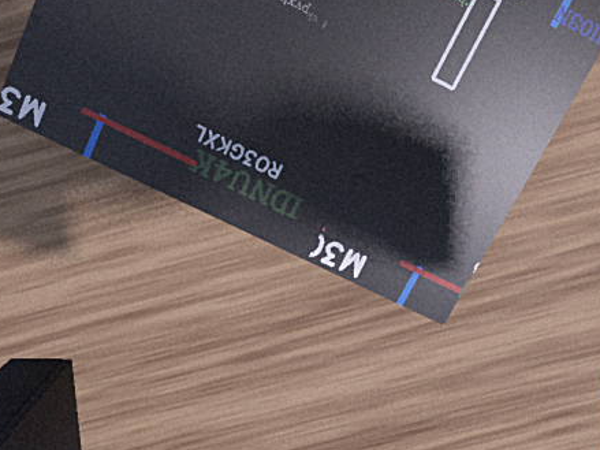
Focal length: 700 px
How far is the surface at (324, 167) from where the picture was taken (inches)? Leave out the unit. 7.4
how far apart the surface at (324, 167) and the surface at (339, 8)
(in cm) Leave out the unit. 4.1
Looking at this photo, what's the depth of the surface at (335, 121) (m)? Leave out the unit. 0.184
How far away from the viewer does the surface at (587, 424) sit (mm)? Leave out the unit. 215
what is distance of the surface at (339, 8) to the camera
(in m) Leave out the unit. 0.177
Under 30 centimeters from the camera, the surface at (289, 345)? Yes
